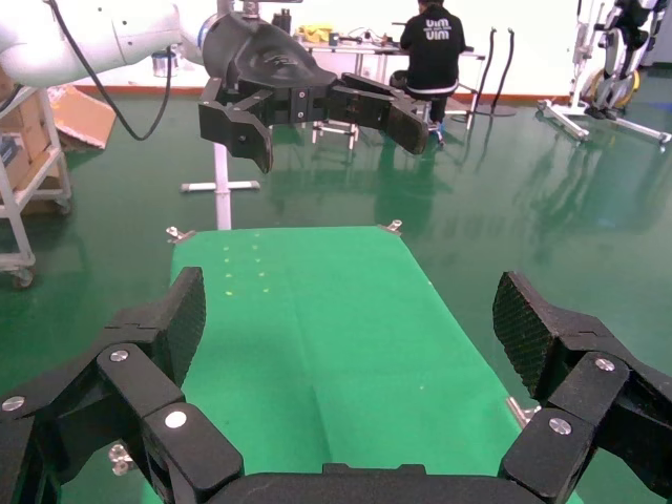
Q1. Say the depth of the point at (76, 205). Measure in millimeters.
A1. approximately 2406 mm

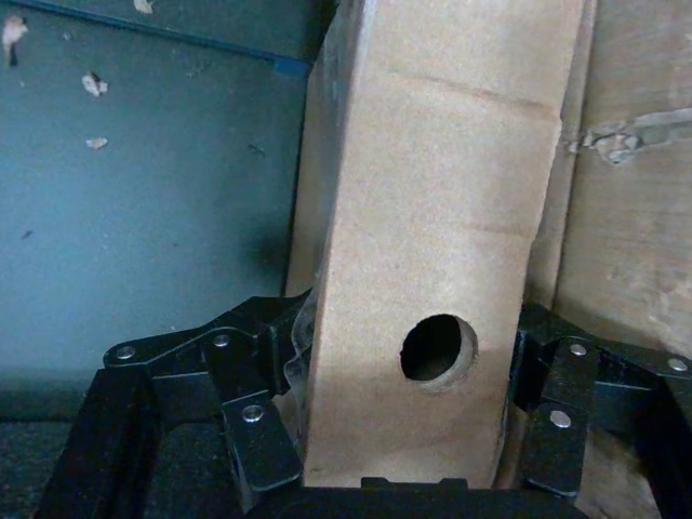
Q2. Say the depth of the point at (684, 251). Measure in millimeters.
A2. approximately 109 mm

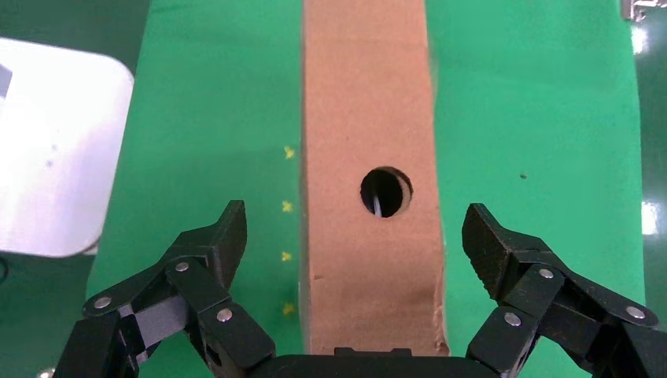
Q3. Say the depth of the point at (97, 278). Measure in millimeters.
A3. approximately 349 mm

